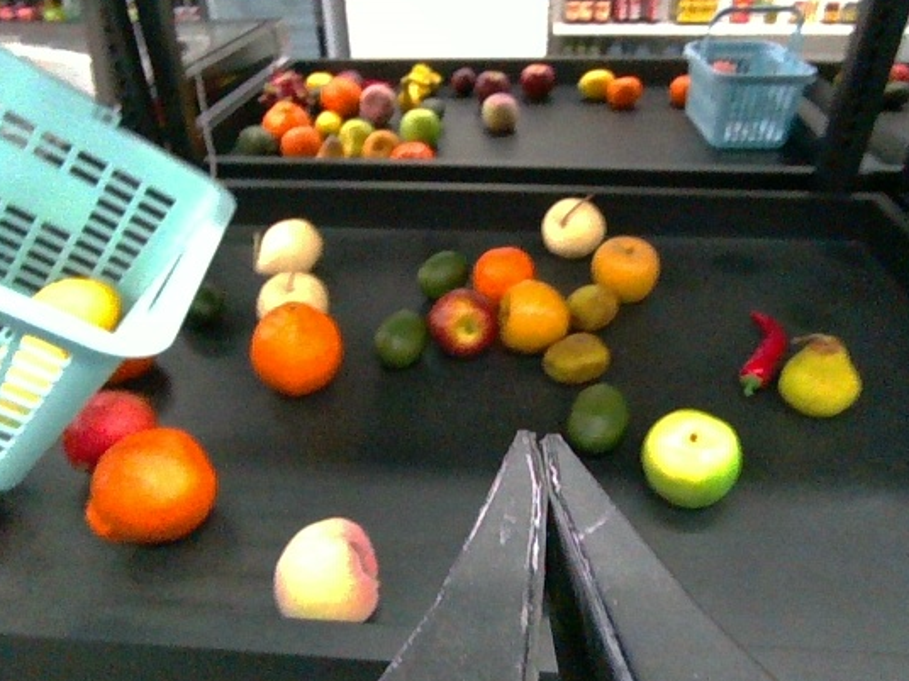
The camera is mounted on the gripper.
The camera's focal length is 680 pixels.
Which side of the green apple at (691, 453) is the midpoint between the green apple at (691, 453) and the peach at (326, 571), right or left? Left.
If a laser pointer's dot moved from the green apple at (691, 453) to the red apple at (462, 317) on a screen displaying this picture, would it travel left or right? Left.
